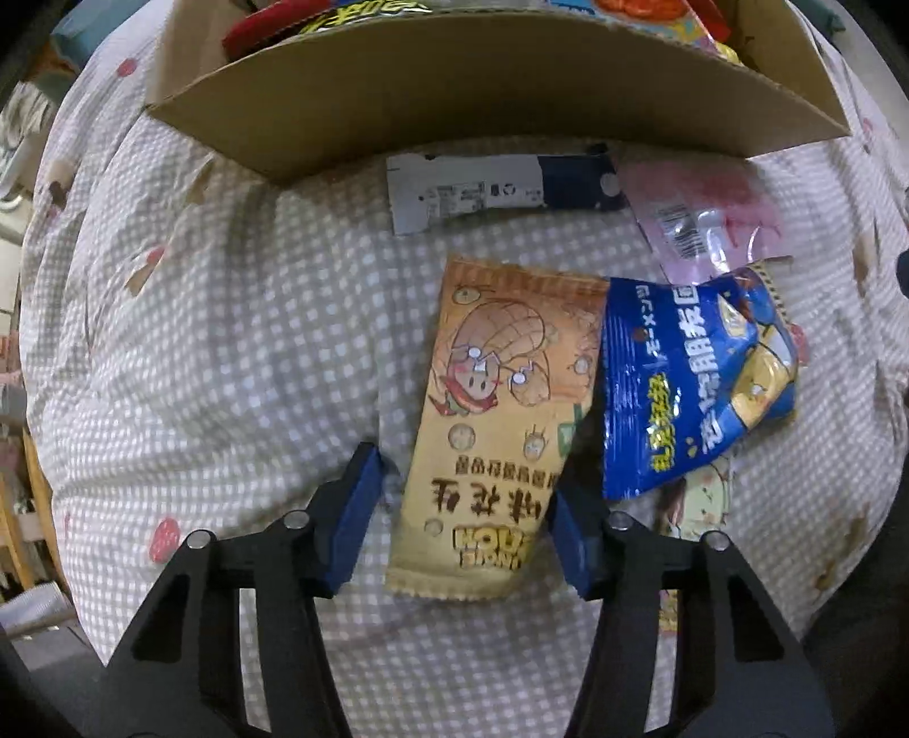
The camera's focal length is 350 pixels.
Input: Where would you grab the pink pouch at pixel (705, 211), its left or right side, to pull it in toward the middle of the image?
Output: Left
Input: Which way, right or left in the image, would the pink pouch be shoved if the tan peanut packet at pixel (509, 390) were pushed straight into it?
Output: Right
